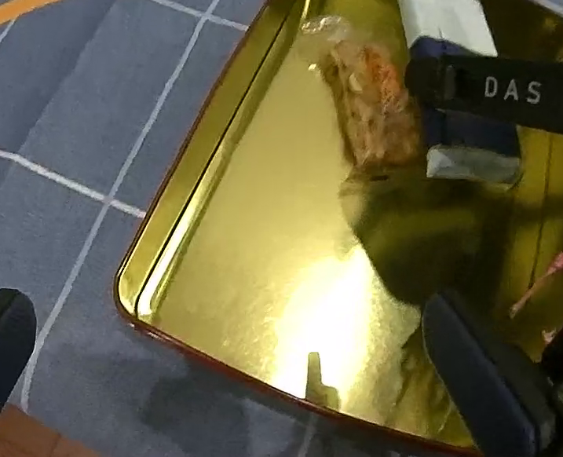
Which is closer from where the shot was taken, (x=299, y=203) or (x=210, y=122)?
(x=210, y=122)

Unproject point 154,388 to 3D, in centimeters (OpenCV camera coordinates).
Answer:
(-5.4, 7.1, 19.9)

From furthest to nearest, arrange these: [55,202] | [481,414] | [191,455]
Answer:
[55,202]
[191,455]
[481,414]

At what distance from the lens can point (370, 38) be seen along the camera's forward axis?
10.10 inches

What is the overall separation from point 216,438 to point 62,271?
4.07 inches

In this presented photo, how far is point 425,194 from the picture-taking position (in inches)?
9.33

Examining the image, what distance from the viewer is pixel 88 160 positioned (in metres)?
0.227

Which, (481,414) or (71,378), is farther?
(71,378)

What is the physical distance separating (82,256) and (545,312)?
0.712 ft

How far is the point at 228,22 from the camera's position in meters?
0.264

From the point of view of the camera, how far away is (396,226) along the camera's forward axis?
23.1cm

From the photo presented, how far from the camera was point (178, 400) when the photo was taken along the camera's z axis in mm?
199

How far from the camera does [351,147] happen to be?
0.767ft

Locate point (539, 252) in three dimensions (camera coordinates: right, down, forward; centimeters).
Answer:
(13.6, 1.7, 23.0)

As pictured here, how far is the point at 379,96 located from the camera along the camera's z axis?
233mm

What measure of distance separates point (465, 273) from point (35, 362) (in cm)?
20.6

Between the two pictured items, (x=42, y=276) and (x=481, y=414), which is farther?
(x=42, y=276)

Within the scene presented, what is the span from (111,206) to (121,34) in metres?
0.105

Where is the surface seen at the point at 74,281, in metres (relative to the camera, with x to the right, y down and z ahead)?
(-0.095, 0.027, 0.209)

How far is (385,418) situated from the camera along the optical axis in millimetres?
203

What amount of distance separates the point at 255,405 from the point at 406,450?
2.81 inches

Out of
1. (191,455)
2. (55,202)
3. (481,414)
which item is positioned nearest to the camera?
(481,414)

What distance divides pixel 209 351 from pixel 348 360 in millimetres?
61
